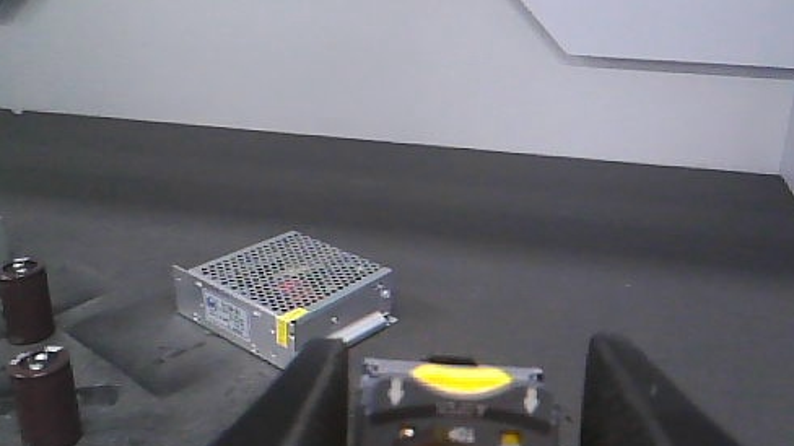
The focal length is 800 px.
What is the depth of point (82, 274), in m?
0.65
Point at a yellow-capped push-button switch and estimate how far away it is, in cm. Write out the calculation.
Location: (458, 380)
Edges: (413, 377), (509, 382)
Size in pixels = sqrt((509 - 413)^2 + (382 - 377)^2) = 96 px
True size ≈ 1.4 cm
Depth = focal length * true size / size in pixels = 800 * 1.4 / 96 = 11.7 cm
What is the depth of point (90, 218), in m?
0.76
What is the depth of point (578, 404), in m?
0.51
